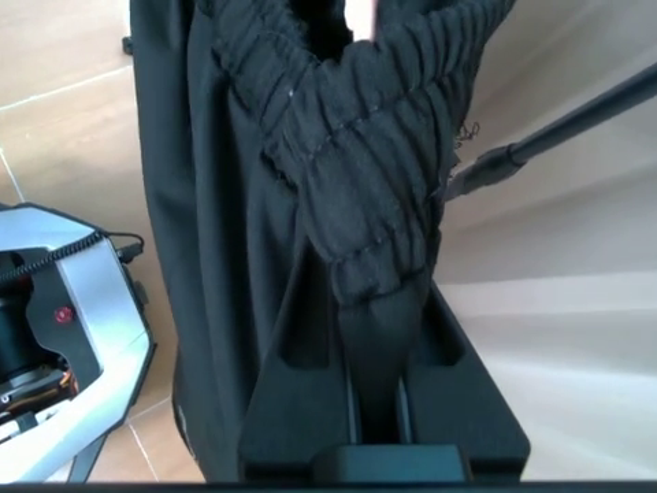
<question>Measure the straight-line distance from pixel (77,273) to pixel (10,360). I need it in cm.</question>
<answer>approx 19.9 cm</answer>
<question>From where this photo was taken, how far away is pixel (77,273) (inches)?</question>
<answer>It's about 33.0 in away.</answer>
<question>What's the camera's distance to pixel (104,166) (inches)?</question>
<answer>About 44.8 in from the camera.</answer>
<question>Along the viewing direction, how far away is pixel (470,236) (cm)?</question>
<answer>The depth is 100.0 cm.</answer>
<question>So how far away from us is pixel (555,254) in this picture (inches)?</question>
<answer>Roughly 31.0 in.</answer>
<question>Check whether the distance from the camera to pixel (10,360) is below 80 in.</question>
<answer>Yes.</answer>
